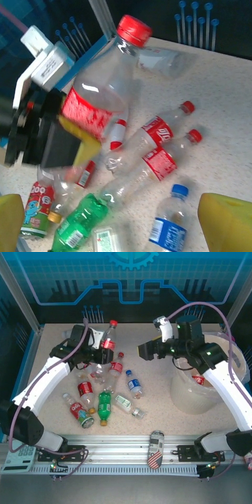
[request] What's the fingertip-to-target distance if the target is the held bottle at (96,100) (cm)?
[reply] ~12.9 cm
